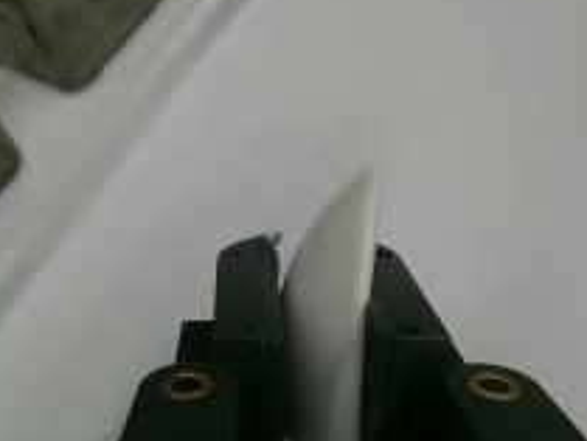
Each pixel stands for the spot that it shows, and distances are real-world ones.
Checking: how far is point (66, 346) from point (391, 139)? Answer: About 12.3 cm
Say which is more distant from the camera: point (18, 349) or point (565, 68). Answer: Point (565, 68)
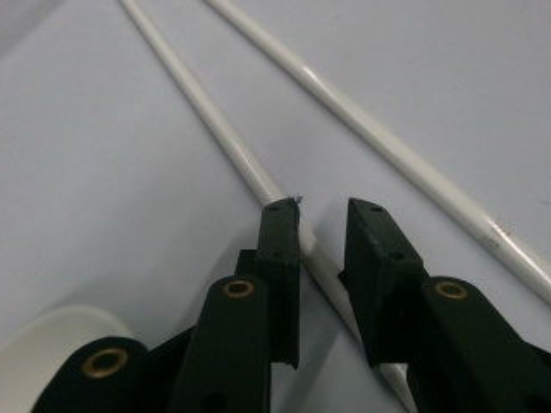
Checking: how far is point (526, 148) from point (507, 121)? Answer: About 1.2 cm
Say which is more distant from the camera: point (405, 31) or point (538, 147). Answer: Point (405, 31)
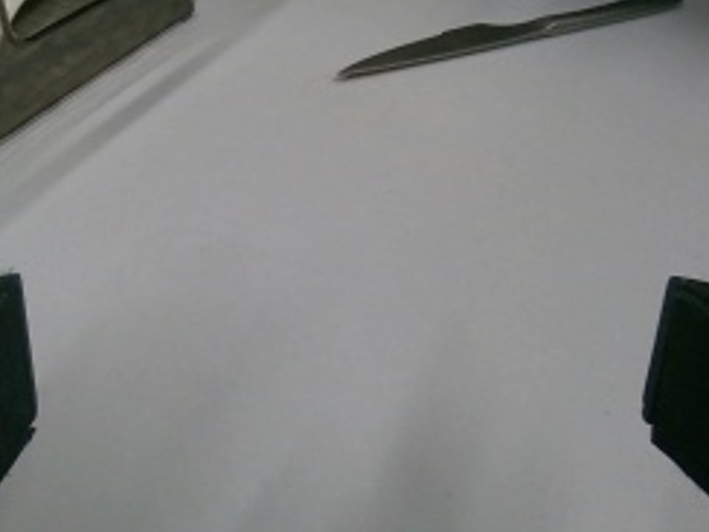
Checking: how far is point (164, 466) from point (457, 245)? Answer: About 12.0 cm
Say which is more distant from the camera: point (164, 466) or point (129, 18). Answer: Point (129, 18)
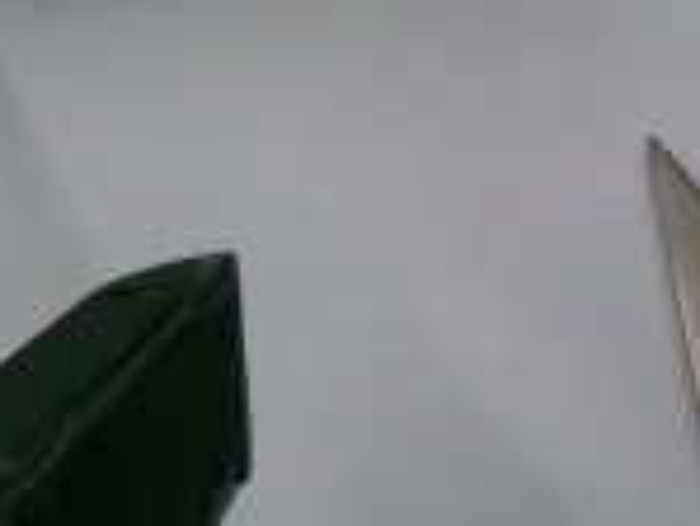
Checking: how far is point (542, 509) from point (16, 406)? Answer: About 10.5 cm
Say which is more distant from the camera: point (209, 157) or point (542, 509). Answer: Point (209, 157)
